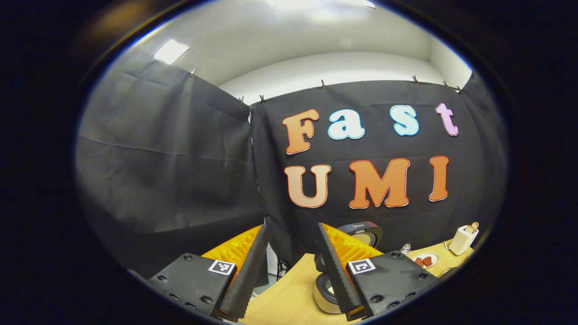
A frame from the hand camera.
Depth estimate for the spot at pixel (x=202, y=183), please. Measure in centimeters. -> 64.3 cm.
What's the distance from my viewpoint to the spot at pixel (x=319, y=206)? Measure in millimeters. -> 825 mm.
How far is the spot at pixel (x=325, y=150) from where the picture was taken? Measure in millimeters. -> 850 mm.
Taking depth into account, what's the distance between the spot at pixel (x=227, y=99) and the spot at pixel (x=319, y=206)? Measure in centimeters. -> 108.5 cm.
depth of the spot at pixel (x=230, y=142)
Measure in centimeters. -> 90.3 cm.
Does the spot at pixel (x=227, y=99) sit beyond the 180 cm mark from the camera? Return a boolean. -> False
